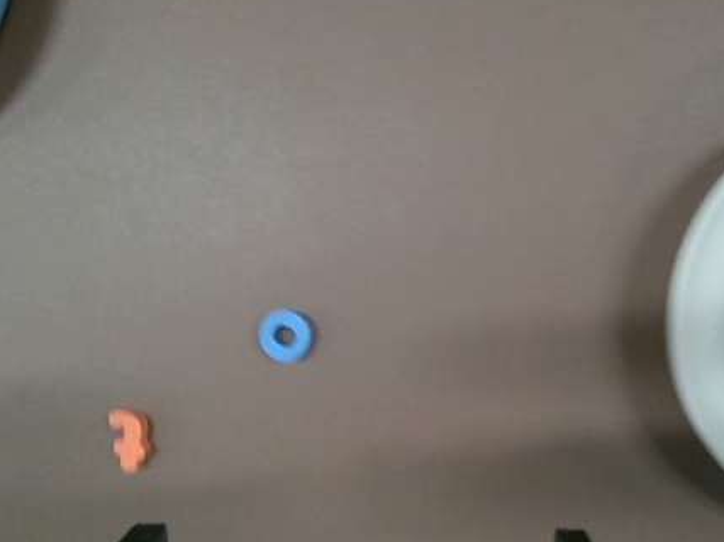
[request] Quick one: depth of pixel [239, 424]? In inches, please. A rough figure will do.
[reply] 13 inches
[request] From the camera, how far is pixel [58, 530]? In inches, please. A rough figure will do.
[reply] 14 inches
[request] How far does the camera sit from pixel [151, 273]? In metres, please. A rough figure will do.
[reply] 0.34 metres
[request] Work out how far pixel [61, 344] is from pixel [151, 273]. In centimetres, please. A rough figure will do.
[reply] 6 centimetres
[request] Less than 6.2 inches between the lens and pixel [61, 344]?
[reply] no
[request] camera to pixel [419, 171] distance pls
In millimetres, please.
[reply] 317 millimetres
